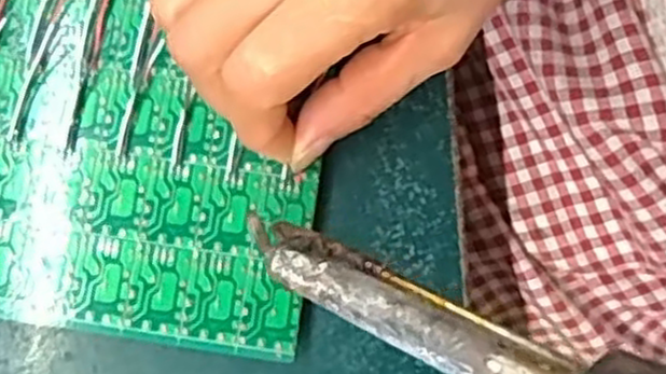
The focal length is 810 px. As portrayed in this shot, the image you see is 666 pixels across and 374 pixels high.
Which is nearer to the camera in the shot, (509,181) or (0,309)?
(0,309)

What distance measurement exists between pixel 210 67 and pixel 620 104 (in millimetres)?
177

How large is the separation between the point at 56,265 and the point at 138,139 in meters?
0.05

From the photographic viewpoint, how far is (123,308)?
10.23 inches

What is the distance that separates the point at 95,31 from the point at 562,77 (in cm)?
18.8

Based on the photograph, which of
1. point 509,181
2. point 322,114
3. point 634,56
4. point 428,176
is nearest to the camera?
point 322,114

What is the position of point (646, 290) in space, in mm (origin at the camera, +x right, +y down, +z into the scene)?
(140, 46, 376)

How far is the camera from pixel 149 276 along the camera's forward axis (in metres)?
0.26

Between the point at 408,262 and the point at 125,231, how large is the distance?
9.7cm

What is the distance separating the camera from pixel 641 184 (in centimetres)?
34.1

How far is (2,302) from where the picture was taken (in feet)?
0.85

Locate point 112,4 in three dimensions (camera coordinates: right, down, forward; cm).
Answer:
(-7.7, -6.4, 27.6)

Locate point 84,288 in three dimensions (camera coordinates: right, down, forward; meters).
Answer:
(-0.081, 0.033, 0.260)

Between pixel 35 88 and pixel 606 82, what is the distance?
0.22 meters

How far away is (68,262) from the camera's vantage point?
0.858ft

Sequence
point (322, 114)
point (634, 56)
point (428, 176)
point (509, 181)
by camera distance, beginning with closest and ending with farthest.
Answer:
point (322, 114)
point (428, 176)
point (634, 56)
point (509, 181)

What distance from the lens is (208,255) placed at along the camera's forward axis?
265mm

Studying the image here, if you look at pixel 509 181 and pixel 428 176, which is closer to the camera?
pixel 428 176

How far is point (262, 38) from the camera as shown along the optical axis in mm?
219

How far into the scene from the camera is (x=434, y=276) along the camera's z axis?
11.08 inches

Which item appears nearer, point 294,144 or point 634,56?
point 294,144

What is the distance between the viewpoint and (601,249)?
14.91 inches
